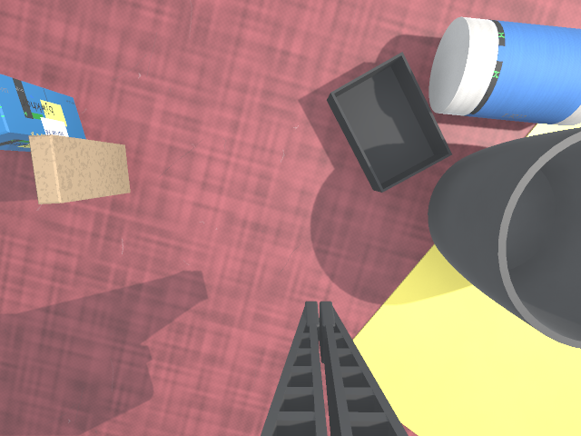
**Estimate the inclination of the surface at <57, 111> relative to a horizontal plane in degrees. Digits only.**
90

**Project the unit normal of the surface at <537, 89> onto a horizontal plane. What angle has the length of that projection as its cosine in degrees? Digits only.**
59

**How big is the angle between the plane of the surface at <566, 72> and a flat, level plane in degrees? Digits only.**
9

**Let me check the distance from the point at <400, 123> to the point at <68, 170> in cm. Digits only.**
19.6

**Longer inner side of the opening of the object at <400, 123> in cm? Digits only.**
6.4

